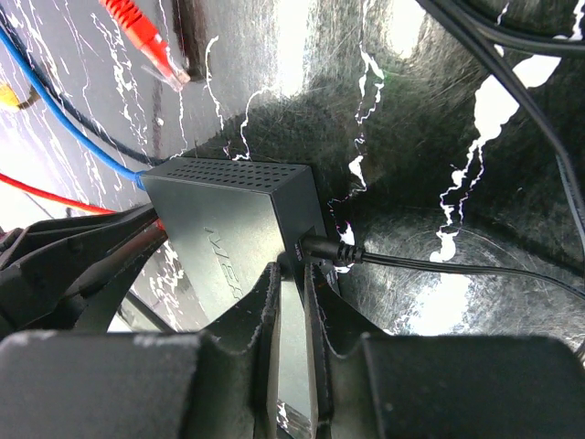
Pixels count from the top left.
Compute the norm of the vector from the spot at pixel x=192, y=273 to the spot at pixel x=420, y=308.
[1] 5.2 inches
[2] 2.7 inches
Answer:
1
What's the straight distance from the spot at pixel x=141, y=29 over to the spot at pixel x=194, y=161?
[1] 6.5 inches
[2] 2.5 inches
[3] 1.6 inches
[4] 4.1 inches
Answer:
2
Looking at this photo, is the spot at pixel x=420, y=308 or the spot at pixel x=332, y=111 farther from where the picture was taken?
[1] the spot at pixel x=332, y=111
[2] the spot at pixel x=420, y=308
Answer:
2
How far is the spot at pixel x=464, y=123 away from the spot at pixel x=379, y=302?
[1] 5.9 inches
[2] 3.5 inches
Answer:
2
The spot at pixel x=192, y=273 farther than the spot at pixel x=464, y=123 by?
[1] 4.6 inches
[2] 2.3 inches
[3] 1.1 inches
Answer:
1
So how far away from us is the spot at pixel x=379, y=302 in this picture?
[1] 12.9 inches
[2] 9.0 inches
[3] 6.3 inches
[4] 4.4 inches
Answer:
3
